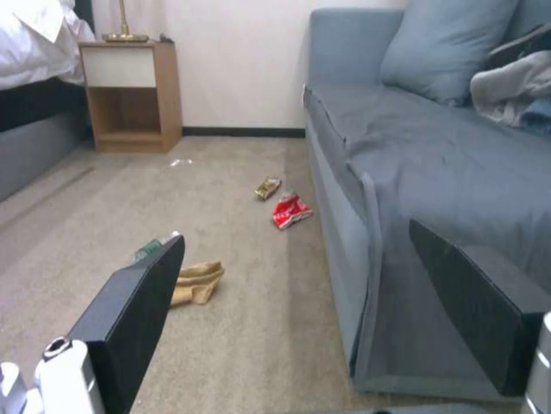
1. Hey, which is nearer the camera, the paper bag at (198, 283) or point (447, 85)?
The paper bag at (198, 283)
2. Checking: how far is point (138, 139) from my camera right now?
62.0 inches
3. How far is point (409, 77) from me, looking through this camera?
46.0 inches
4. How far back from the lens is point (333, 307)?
26.6 inches
